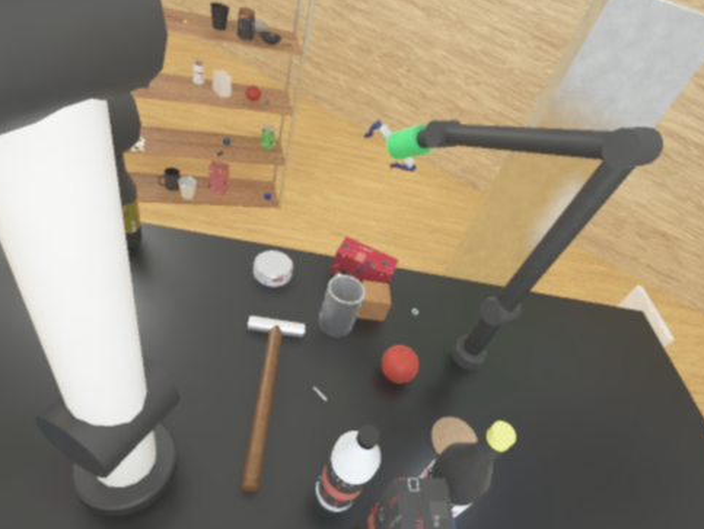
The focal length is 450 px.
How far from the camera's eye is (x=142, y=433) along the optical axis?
0.55 meters

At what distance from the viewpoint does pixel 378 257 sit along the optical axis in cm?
106.0

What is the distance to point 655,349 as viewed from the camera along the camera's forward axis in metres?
1.17

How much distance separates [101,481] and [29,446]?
13.8 centimetres

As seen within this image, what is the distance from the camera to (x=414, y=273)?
3.797 ft

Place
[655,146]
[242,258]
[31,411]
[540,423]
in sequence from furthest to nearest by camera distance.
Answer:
[242,258]
[540,423]
[31,411]
[655,146]

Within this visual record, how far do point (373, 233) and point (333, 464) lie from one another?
210.9cm

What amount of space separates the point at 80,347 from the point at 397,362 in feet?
1.90

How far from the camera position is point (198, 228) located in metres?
2.38

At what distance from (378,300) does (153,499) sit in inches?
21.03

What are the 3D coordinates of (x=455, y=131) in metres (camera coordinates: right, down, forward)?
(0.201, -0.254, 0.866)

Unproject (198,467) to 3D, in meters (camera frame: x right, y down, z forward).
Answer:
(-0.240, 0.321, 0.719)

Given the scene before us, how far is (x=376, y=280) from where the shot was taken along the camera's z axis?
3.446ft

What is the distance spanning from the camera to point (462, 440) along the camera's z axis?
0.85 m

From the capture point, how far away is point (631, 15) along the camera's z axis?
4.968 feet

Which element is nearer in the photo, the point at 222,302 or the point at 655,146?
the point at 655,146
